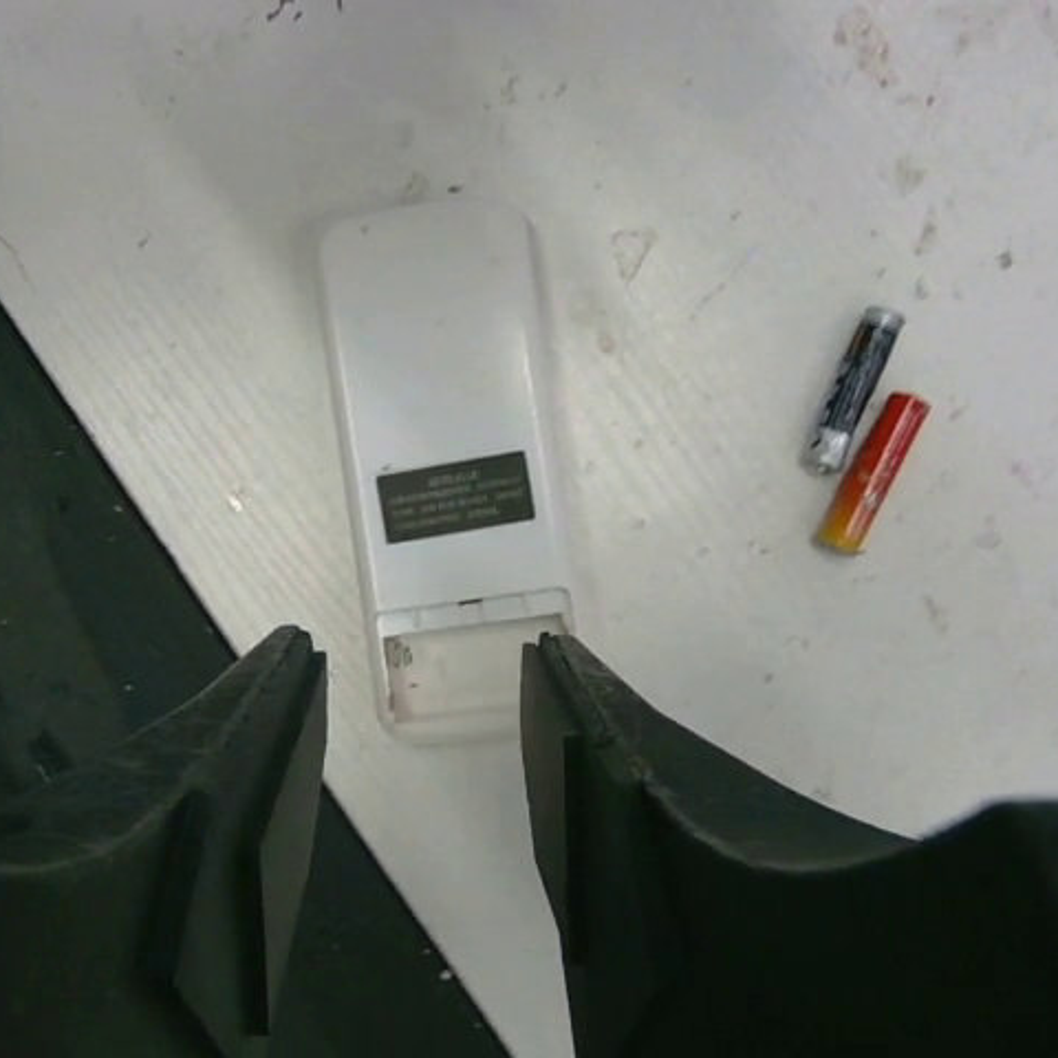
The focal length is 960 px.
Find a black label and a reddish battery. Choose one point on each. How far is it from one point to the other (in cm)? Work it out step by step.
Black label: pixel (457, 497), depth ≈ 23.5 cm
Reddish battery: pixel (858, 497), depth ≈ 23.6 cm
Offset across the image ≈ 9.9 cm
Depth offset = 23.6 − 23.5 = 0.1 cm
Total distance = √(offset across the image² + depth offset²) = √(9.9² + 0.1²) = 9.9 cm
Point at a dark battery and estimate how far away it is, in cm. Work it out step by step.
Pixel: (871, 342)
Opposite edges: (818, 472), (885, 309)
Size in pixels = √((885 − 818)² + (472 − 309)²) = 176 px
Real size ≈ 4.4 cm
Distance = focal length × real size / size in pixels = 960 × 4.4 / 176 = 24.0 cm
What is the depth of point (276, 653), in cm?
12.9
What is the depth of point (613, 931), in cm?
8.0
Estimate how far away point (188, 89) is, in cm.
25.8
